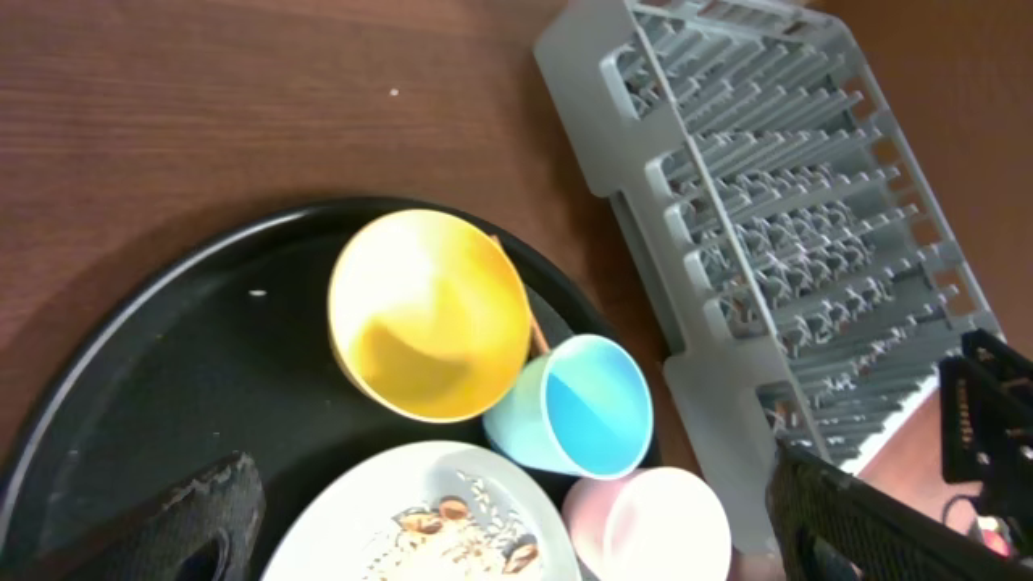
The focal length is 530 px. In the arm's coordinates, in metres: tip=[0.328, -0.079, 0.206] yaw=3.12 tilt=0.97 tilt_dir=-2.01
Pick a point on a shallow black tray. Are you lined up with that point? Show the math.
Shallow black tray: pixel (202, 378)
Where the gripper would land if lowered straight down: (298, 495)
Offset right in the picture ≈ -0.054 m
Offset up in the picture ≈ 0.053 m
Picture right, in the arm's axes = (cos(yaw), sin(yaw)) = (cos(3.12), sin(3.12)) = (-1.000, 0.022)
Picture up, in the arm's axes = (-sin(yaw), cos(yaw)) = (-0.022, -1.000)
Move = offset right · picture right + offset up · picture up = -0.054 · (-1.000, 0.022) + 0.053 · (-0.022, -1.000) = (0.053, -0.054) m
New position = tip + move = (0.328, -0.079) + (0.053, -0.054) = (0.381, -0.133) m
Length of the move = √(0.053² + (-0.054)²) = 0.076 m
Lined up (within 0.02 m)? 0.076 ≥ 0.02, so no
